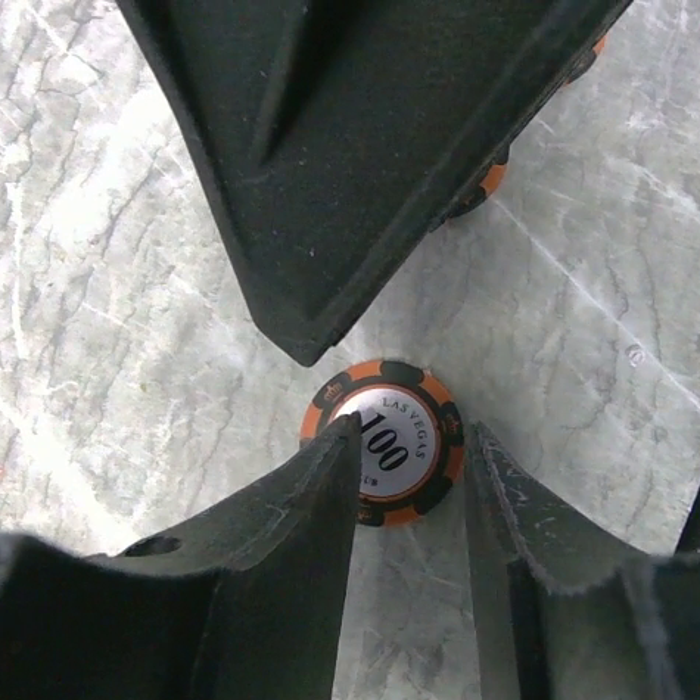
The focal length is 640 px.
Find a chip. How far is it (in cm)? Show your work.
Location: (389, 391)
Endpoints: (340, 373), (439, 502)
Span in pixels = √((439 − 340)² + (502 − 373)²) = 163 px
Real span ≈ 3.9 cm
Distance = focal length × real span ÷ span in pixels = 640 × 3.9 ÷ 163 = 15.3 cm
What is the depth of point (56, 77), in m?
0.171
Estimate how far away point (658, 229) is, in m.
0.164
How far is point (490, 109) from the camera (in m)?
0.060
